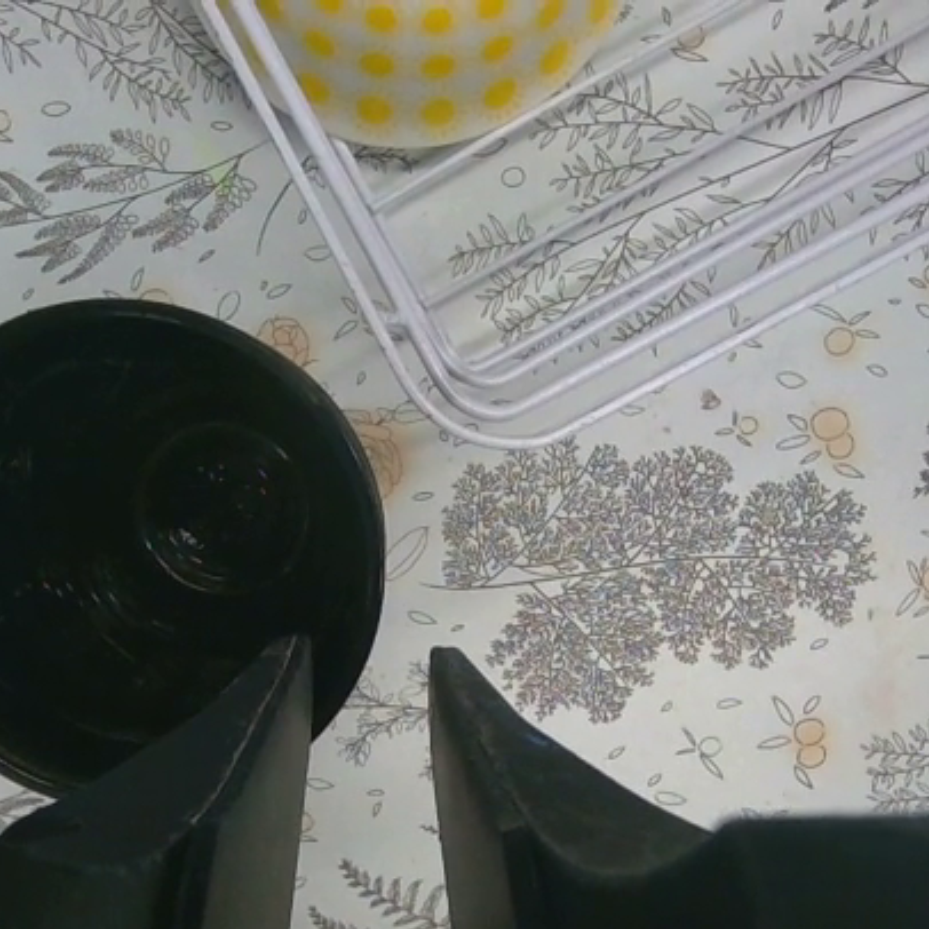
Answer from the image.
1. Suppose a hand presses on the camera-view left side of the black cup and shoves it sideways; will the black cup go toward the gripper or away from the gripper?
toward the gripper
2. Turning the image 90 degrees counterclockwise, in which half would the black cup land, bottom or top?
bottom
